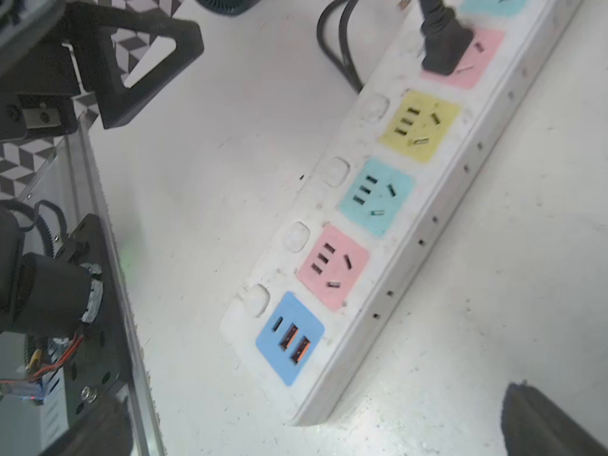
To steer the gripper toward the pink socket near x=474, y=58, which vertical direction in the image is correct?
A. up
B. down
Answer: A. up
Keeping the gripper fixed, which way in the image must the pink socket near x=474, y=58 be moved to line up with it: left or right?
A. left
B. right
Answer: A. left
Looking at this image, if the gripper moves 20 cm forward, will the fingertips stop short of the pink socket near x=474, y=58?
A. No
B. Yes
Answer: A. No
